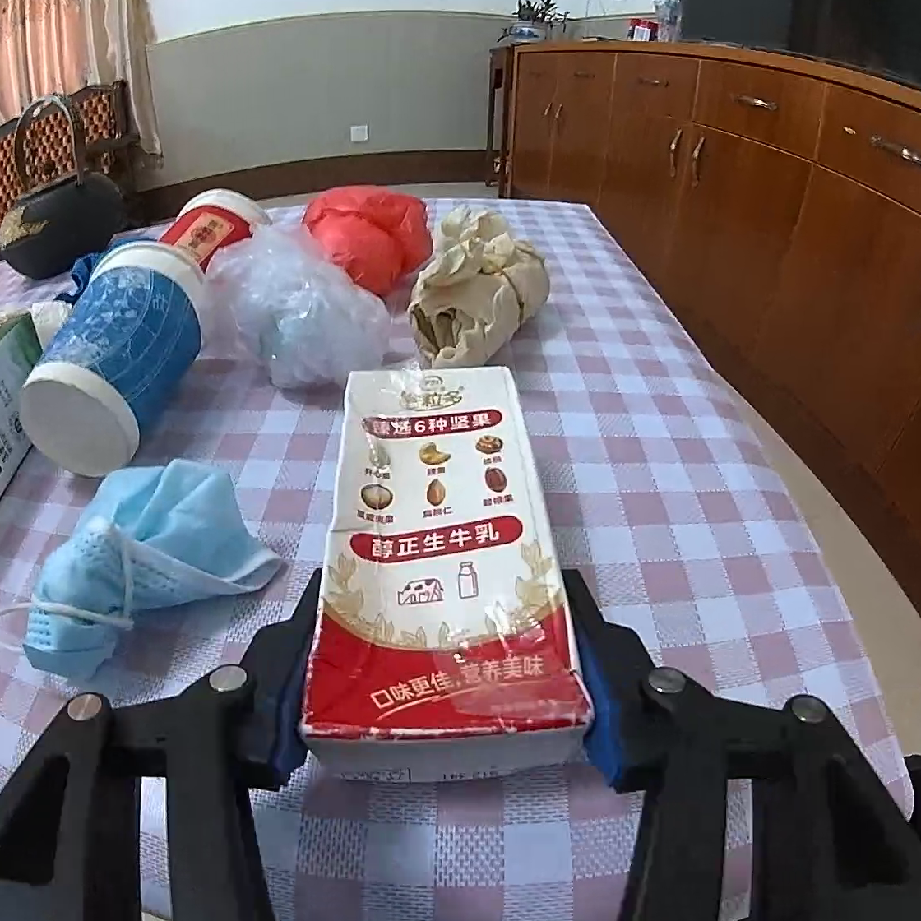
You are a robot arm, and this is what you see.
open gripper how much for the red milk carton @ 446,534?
The span of the red milk carton @ 446,534 from edge to edge is 4.9 cm.
